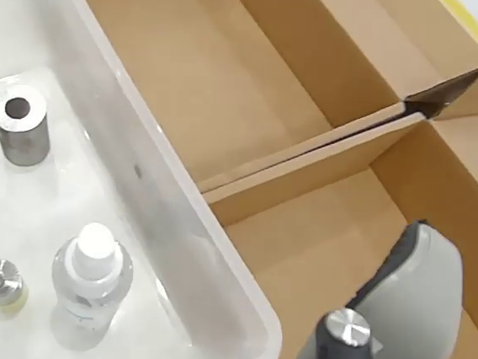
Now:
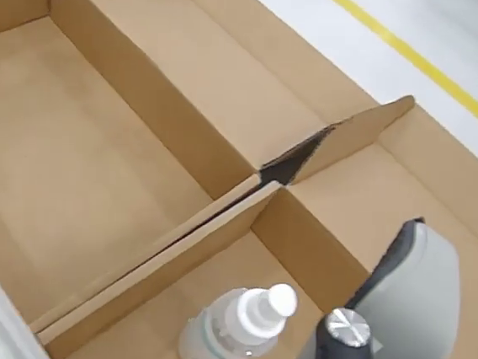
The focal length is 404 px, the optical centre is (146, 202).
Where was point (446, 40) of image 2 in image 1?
out of view
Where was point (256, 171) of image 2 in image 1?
[400, 100]
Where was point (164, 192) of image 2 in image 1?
[288, 115]
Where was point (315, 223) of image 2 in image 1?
[450, 162]
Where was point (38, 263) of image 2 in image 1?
hidden
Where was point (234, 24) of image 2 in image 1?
out of view
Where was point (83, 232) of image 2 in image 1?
[209, 136]
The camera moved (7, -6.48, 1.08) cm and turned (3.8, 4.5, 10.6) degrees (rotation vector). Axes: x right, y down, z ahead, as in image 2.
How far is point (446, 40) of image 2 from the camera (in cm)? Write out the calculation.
Same point in image 1: out of view, so can't triangulate
Depth by eye ≈ 162.9 cm
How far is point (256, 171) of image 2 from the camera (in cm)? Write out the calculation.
Same point in image 1: (400, 100)
Lens distortion: too large to triangulate
Depth by eye ≈ 31.2 cm
